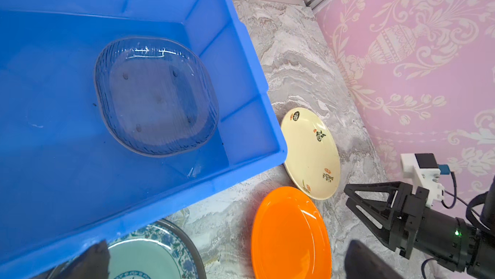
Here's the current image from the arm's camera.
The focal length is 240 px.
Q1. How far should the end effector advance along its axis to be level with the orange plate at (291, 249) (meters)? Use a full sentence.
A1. The orange plate at (291, 249) lies ahead of the gripper tips, along the gripper axis, by 0.166 meters.

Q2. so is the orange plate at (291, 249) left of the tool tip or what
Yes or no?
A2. No

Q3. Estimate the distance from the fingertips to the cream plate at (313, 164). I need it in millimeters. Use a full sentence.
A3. The cream plate at (313, 164) sits 378 millimeters from the gripper's fingertips.

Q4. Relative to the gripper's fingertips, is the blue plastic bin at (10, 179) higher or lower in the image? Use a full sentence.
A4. In the image, the blue plastic bin at (10, 179) appears higher than the gripper's fingertips.

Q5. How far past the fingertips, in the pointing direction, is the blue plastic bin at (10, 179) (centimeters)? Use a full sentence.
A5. The blue plastic bin at (10, 179) lies ahead of the gripper tips, along the gripper axis, by 9.7 centimeters.

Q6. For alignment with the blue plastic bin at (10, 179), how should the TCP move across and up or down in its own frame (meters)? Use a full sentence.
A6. The alignment correction needed for the blue plastic bin at (10, 179) in the gripper's own frame is 0.181 meters to the left and 0.049 meters down.

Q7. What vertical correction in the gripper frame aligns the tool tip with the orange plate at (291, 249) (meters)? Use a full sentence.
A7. The TCP, moving up or down in the end effector's frame to center on the orange plate at (291, 249), needs to go 0.228 meters down.

